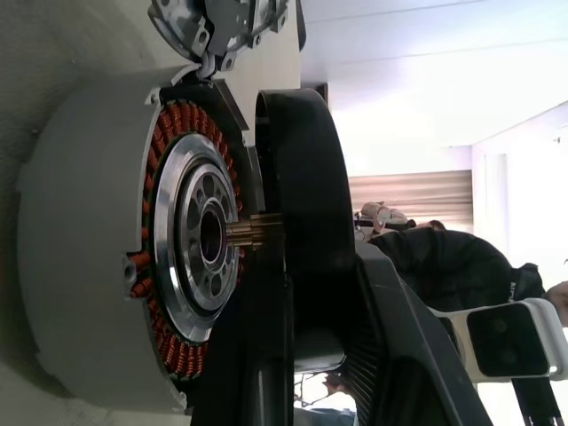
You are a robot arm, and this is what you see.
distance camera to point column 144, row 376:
3.5 in
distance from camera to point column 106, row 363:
3.4 in
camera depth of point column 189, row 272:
4.2 in
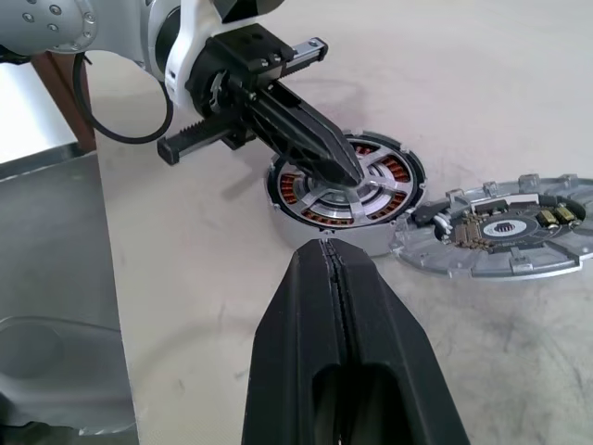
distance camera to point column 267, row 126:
7.7 in
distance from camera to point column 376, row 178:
8.1 in
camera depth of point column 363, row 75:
13.3 in
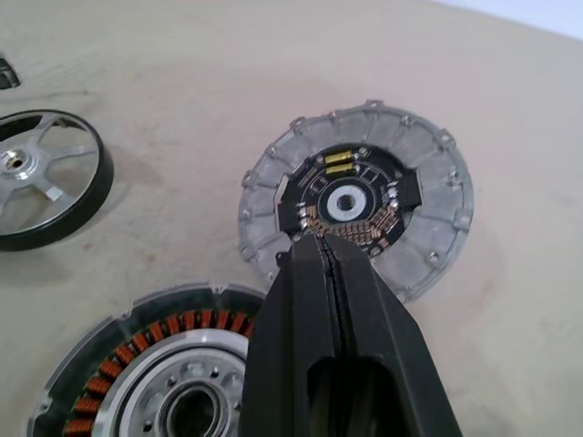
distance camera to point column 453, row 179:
5.3 in
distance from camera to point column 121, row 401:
4.5 in
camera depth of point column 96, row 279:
6.8 in
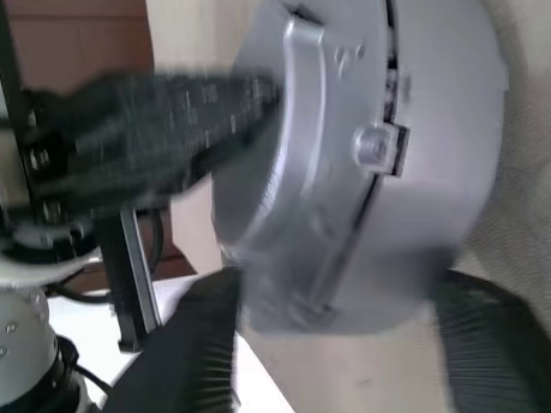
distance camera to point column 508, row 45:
3.6 in
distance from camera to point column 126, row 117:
4.1 in
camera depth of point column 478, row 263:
4.1 in
